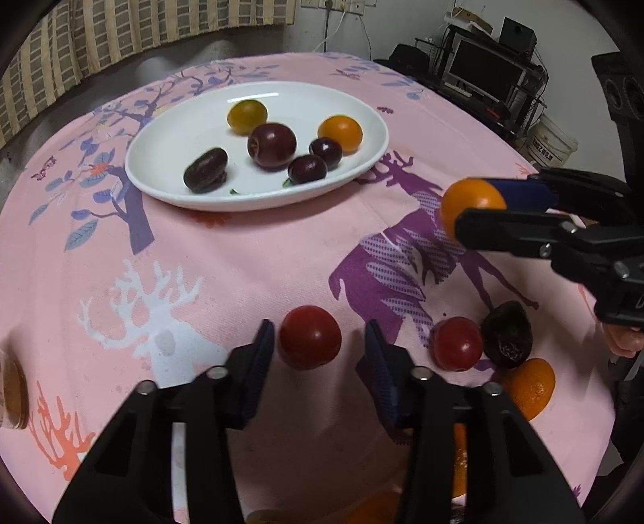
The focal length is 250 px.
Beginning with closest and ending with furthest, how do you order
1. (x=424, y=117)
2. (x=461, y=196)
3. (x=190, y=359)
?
(x=461, y=196), (x=190, y=359), (x=424, y=117)

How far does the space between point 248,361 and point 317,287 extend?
0.069 meters

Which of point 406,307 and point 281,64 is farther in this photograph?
point 281,64

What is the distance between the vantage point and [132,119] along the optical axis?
0.248m

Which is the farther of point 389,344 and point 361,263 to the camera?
point 361,263

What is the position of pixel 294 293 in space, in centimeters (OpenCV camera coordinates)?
(-1.4, 1.6, 14.2)

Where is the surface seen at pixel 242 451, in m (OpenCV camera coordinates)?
(-0.038, 0.093, 0.094)

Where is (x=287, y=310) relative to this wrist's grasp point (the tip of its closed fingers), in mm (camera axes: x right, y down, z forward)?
(-17, -9, 6)

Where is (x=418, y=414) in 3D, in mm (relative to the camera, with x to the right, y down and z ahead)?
(30, 45, 61)

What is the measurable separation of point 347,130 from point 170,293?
186 mm

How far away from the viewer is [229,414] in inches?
2.47

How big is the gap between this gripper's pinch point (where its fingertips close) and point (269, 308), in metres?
0.030

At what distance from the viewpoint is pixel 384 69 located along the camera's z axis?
450 millimetres

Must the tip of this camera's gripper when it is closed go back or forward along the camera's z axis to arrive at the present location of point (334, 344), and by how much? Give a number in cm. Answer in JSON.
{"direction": "back", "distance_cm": 1.8}

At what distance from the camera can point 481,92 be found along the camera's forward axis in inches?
35.33

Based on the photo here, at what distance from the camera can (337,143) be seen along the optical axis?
0.184 metres

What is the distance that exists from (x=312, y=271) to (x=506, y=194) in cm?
12.2

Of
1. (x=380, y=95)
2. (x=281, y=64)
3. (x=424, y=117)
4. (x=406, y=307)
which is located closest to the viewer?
(x=406, y=307)

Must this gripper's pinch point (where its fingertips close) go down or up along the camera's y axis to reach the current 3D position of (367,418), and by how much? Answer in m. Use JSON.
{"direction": "down", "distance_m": 0.045}

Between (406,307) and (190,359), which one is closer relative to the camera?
(190,359)

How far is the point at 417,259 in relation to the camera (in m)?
0.165

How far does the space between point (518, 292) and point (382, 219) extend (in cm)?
13.8

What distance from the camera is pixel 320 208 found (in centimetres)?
17.8

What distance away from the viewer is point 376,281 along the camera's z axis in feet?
0.499

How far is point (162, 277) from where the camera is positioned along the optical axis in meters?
0.138

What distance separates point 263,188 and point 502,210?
15.7 cm

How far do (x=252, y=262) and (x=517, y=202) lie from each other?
159 millimetres
